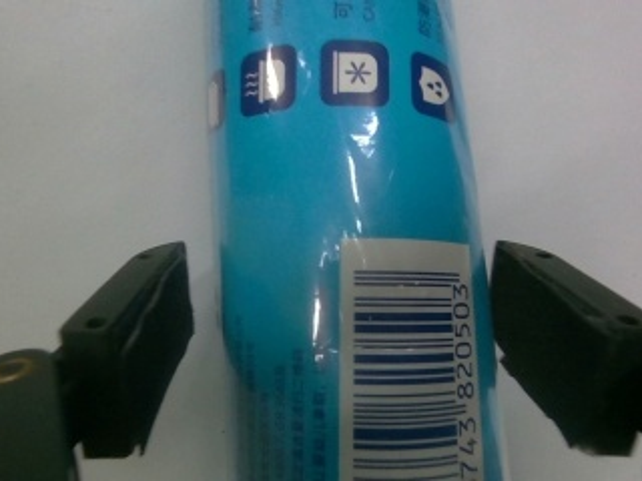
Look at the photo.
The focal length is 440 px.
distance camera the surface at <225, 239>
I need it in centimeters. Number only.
8.2
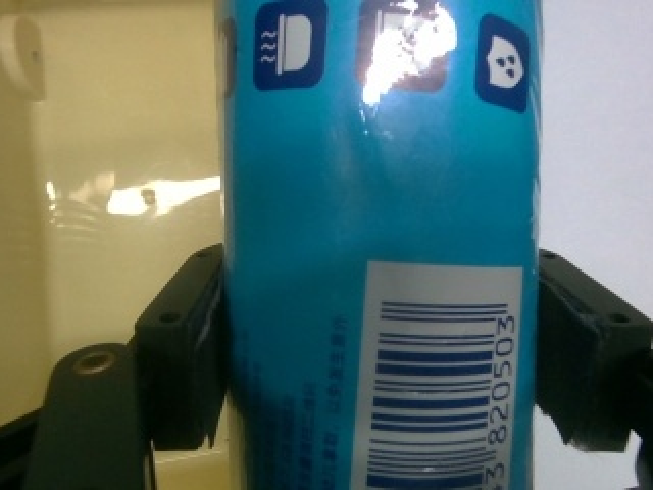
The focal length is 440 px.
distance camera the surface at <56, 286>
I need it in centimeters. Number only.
29.3
